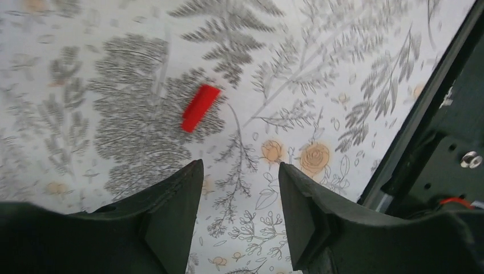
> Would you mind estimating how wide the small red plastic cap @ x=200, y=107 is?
about 1.5 centimetres
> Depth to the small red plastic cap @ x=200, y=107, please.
about 19.0 centimetres
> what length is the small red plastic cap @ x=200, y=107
about 4.1 centimetres
